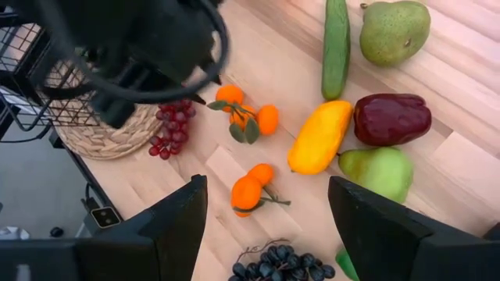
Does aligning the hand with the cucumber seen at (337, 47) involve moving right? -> yep
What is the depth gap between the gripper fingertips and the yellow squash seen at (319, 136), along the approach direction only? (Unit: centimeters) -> Around 21.5 cm forward.
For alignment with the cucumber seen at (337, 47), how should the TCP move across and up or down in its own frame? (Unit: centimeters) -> It's 11.4 cm right and 5.7 cm up in the gripper's frame.
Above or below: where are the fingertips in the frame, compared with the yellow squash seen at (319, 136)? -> In the frame, the fingertips are below the yellow squash seen at (319, 136).
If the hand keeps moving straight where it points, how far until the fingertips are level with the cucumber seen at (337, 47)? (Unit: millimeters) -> About 280 mm, forward only.
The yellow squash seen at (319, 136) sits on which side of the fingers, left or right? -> I'm going with right.
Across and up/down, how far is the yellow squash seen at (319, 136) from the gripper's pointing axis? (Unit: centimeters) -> Shift 8.3 cm right and 5.3 cm down.
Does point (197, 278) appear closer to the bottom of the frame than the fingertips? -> Yep.
